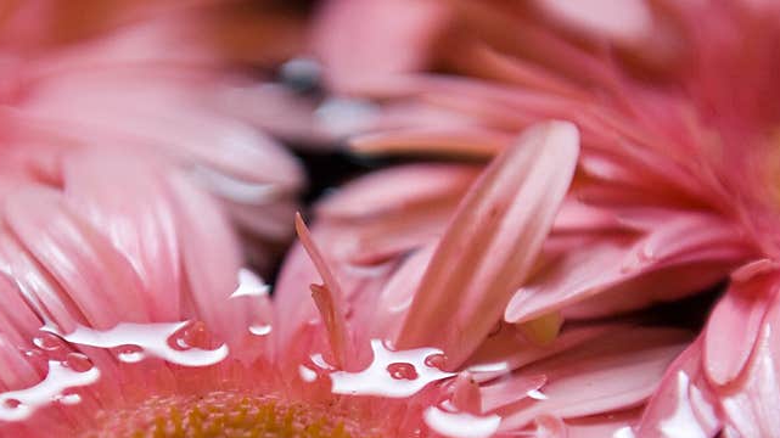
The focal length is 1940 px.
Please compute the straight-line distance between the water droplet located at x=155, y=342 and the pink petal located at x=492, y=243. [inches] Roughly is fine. 1 in.
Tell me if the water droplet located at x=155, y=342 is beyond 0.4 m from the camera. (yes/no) No.
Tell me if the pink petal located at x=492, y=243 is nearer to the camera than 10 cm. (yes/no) No.
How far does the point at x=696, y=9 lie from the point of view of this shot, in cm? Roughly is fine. 20 cm.
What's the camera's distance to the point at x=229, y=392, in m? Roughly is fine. 0.16 m.
